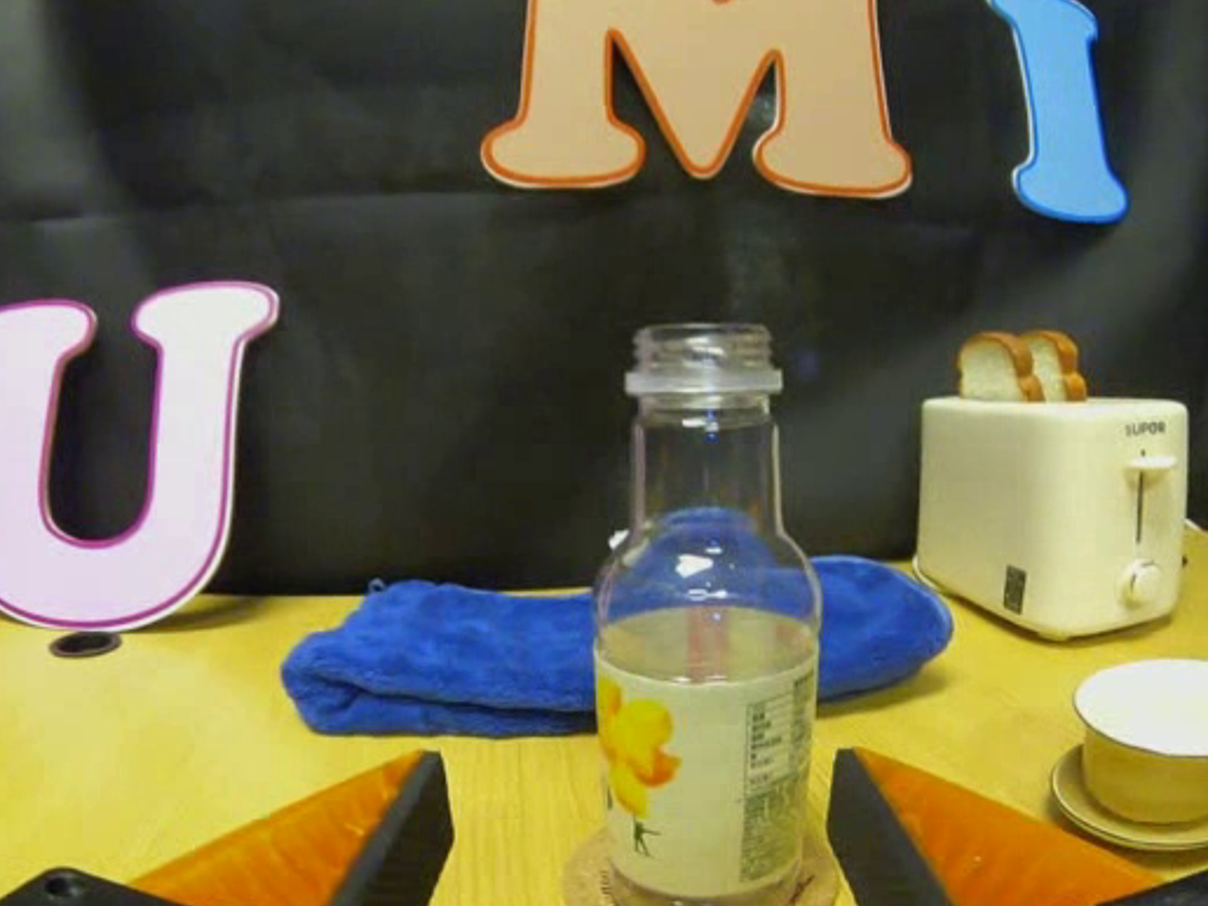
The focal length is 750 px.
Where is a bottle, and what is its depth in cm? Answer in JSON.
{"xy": [702, 592], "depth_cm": 16.8}
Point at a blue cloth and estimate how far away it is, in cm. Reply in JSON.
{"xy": [451, 663], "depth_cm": 34.6}
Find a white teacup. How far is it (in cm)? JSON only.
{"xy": [1192, 721], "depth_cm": 20.0}
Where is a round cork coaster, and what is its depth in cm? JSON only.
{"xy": [587, 890], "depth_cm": 20.2}
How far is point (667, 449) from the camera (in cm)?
17.8
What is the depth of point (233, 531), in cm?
51.8
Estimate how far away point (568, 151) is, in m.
0.520
